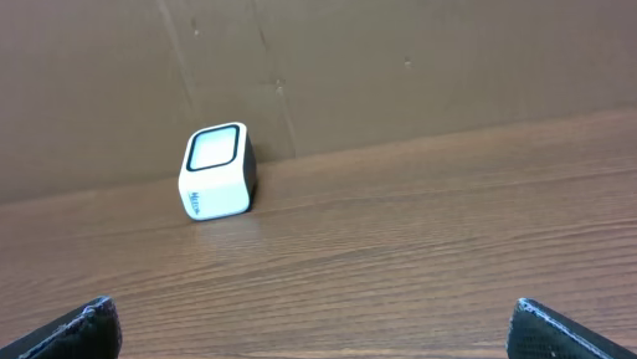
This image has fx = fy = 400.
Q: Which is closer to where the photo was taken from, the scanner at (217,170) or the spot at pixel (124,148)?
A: scanner at (217,170)
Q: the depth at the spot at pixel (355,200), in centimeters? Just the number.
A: 50.4
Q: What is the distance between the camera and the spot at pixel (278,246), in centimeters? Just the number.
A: 45.3
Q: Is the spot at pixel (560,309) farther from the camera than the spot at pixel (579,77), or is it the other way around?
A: spot at pixel (579,77)
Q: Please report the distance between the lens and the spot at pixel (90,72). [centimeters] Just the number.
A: 65.5
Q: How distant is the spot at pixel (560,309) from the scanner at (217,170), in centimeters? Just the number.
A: 39.8
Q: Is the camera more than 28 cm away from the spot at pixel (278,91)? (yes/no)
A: yes
